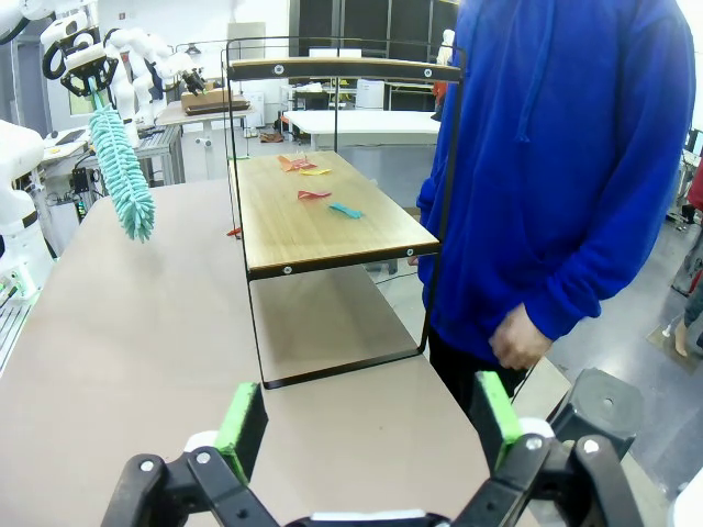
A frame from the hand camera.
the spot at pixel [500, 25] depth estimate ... 0.42 metres.
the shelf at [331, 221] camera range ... 0.45 metres.
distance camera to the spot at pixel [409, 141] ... 1.88 metres.
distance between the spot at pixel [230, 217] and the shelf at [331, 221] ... 0.47 metres.
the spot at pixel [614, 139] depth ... 0.36 metres.
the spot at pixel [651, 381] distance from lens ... 1.46 metres.
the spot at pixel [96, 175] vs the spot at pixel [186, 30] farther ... The spot at pixel [186, 30].
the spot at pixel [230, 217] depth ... 0.84 metres.
